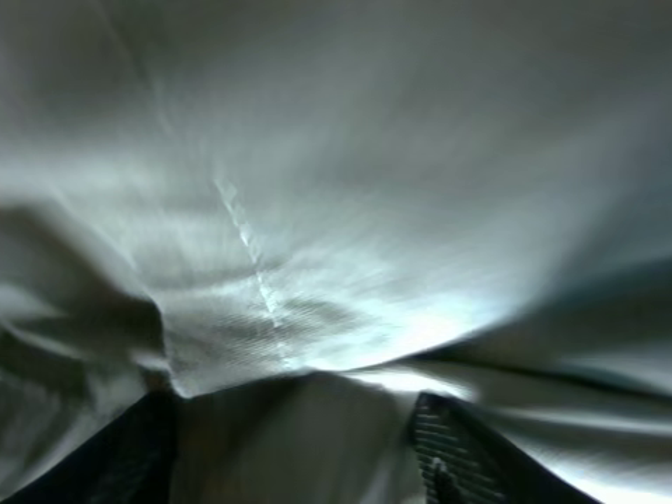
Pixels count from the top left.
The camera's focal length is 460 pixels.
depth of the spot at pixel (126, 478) 6.6 centimetres
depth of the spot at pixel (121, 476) 6.5 centimetres
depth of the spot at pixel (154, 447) 7.9 centimetres
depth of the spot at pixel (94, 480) 5.7 centimetres
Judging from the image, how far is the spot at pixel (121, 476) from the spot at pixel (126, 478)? 0.2 centimetres
